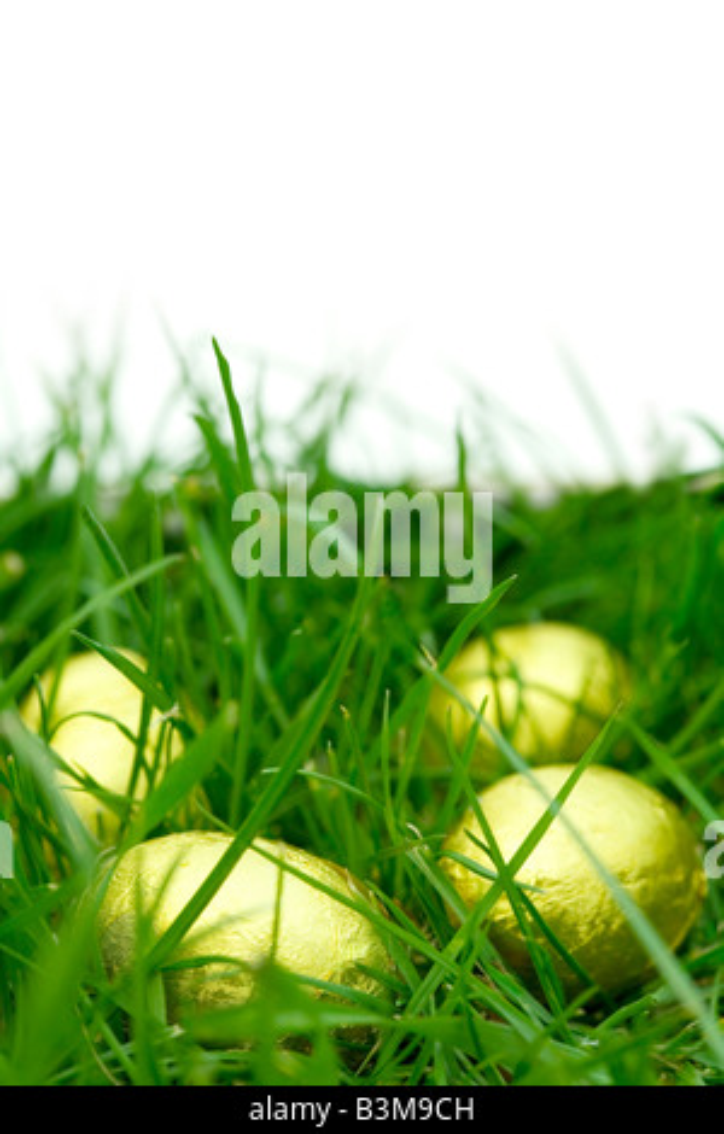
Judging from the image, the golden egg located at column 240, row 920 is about 1.7 in long.
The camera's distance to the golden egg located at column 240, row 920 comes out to 12.0 in.
